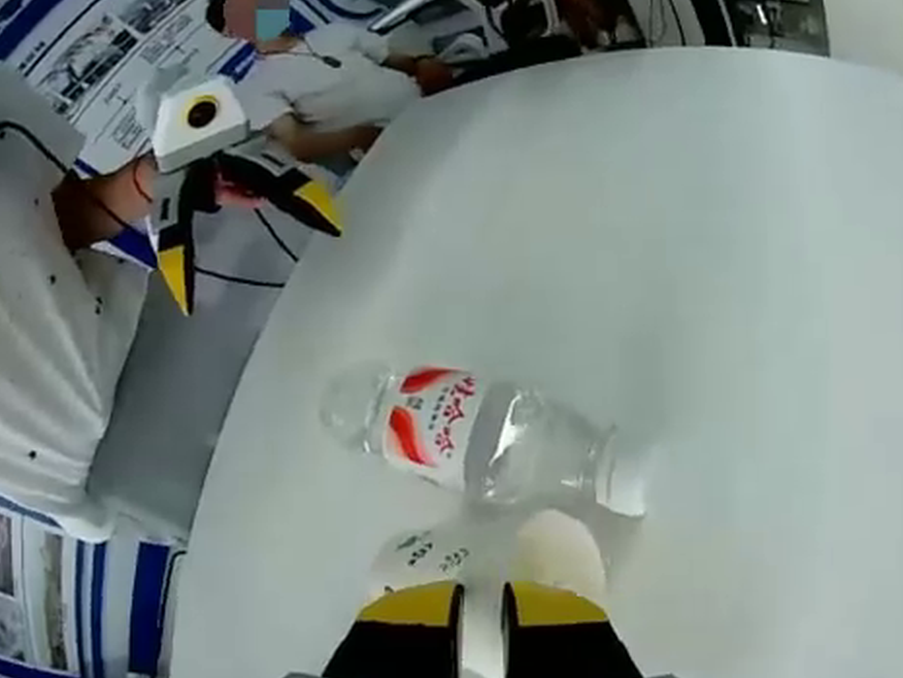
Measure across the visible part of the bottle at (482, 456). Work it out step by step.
Real span ≈ 4.9 cm
Opposite edges: (472, 498), (502, 382)
Span in the image = sqrt((502 - 472)^2 + (498 - 382)^2) = 120 px
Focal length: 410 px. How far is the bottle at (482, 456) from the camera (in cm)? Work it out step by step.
Distance from the camera = focal length * real span / span in the image = 410 * 4.9 / 120 = 16.7 cm
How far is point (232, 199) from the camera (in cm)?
27.1
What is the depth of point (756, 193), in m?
0.171
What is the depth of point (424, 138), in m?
0.392
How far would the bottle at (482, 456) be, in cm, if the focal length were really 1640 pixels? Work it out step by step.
Distance from the camera = focal length * real span / span in the image = 1640 * 4.9 / 120 = 67.0 cm
